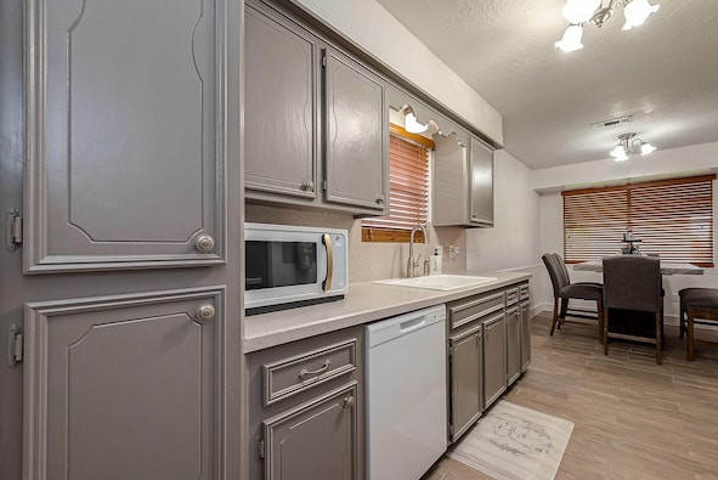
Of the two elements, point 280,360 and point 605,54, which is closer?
point 280,360

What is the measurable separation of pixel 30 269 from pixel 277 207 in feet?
3.46

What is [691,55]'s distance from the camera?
2191mm

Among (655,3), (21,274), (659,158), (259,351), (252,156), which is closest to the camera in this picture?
(21,274)

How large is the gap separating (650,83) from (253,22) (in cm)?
299

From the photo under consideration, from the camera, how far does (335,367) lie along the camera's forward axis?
1184 mm

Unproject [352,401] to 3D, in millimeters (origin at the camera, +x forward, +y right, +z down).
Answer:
(1228, -20, 597)

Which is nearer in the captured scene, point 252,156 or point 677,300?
point 252,156

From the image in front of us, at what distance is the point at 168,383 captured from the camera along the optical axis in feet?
2.62

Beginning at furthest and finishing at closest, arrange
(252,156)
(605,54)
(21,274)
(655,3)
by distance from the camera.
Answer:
1. (605,54)
2. (655,3)
3. (252,156)
4. (21,274)

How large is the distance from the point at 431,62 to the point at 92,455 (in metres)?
2.48

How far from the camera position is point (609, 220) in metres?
5.01

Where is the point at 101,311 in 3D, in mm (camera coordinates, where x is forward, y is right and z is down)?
(716, -535, 150)

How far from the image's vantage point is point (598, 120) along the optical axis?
11.0ft

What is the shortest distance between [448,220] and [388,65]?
1410 mm

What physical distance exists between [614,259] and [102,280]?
405 centimetres

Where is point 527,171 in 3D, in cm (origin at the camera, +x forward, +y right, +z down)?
(528, 271, -109)

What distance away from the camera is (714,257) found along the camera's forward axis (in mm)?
4231

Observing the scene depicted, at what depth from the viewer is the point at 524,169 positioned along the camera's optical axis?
5.13 metres

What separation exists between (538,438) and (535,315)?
3647 mm

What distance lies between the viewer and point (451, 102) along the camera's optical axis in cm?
243

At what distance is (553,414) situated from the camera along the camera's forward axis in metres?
2.23

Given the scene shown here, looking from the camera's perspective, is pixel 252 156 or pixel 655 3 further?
pixel 655 3
